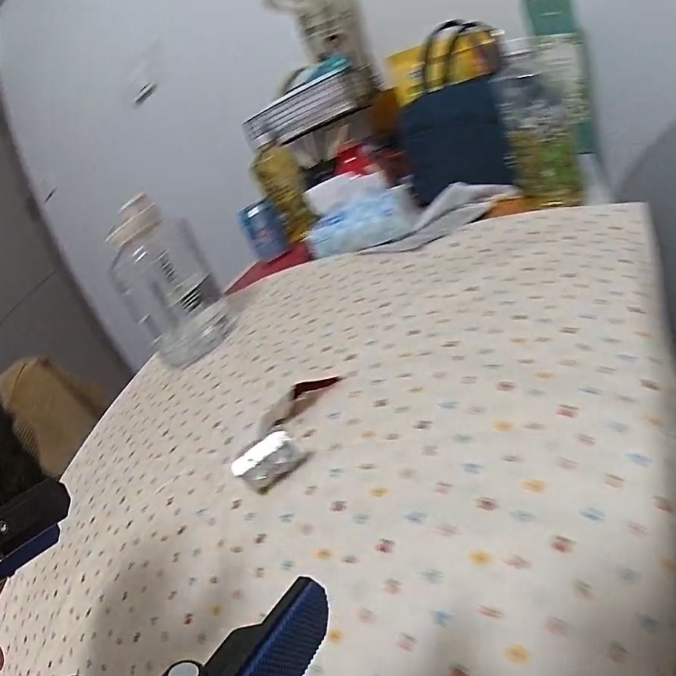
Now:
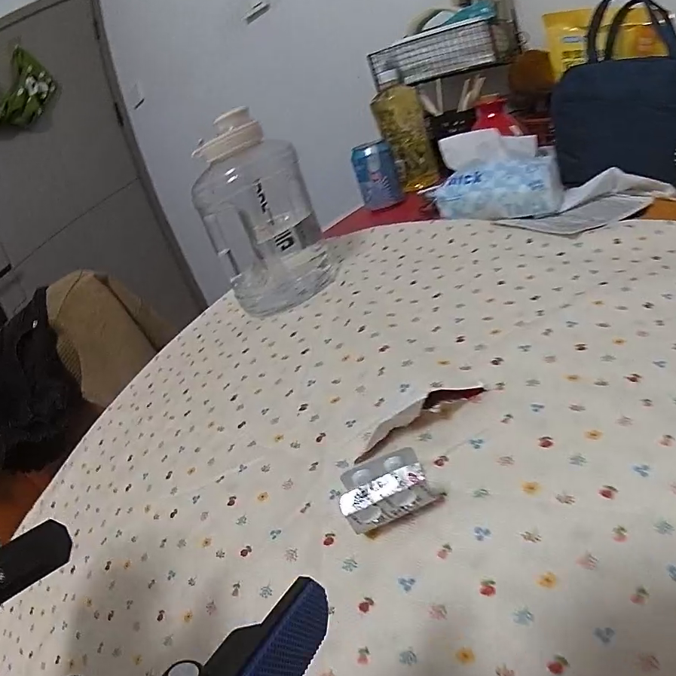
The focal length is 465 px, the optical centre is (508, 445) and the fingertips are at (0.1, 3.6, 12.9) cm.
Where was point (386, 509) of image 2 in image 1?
[269, 467]
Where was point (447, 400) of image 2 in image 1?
[311, 389]
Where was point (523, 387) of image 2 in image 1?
[368, 370]
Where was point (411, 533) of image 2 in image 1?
[287, 486]
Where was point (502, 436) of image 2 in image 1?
[352, 407]
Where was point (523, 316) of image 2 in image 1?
[374, 320]
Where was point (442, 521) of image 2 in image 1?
[309, 472]
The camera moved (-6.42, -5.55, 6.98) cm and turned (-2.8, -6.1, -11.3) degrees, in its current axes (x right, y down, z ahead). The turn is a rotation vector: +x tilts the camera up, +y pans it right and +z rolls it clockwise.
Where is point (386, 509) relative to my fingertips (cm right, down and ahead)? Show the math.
Match in image 1: (269, 467)
Lens distortion: noticeable, but triangulation still works here
Corrected for the turn = (269, 467) rotated by (2.8, 6.1, 11.3) degrees = (331, 404)
Shift in y = 404 - 509 = -105 px
Pixels from centre = 404 - 445 = -41 px
Depth = (focal length * move down - pixels from centre * move ahead) / shift = (465 * (-5.55) - (-41) * 6.98) / (-105) = (-2580.75 - (-286.18)) / (-105) = -2294.57 / (-105) = 21.9 cm
Right of the camera: about -5.9 cm
Down from the camera: about 3.1 cm
From the fingertips = (right, down, depth) - fingertips = (-5.9, 3.1, 21.9) - (0.1, 3.6, 12.9) = (-6.0, -0.5, 9.0) cm
Is that point where the fingertips would close? no
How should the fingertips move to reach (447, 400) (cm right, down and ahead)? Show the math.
Match in image 1: (311, 389)
Lens distortion: too large to triangulate
Depth by eye: about 26.1 cm
Right of the camera = (x - centre x) * depth / focal length = (447 - 508) * 26.1 / 465 = -3.4 cm
Down from the camera = (y - centre y) * depth / focal length = (400 - 445) * 26.1 / 465 = -2.5 cm
From the fingertips = (right, down, depth) - fingertips = (-3.4, -2.5, 26.1) - (0.1, 3.6, 12.9) = (-3.5, -6.1, 13.2) cm
Is that point where the fingertips would close? no
